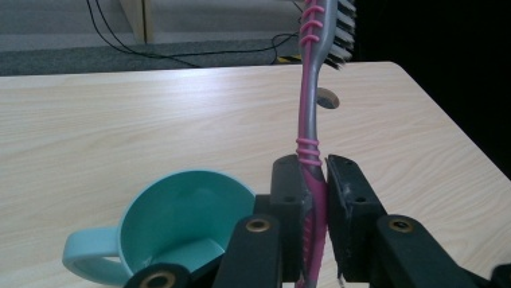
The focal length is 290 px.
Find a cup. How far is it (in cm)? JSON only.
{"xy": [183, 216], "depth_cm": 23.0}
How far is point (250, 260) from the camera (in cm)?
6.0
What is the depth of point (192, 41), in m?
1.57
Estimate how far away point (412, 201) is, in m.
0.39
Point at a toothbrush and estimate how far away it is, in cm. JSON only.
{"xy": [327, 26], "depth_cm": 11.1}
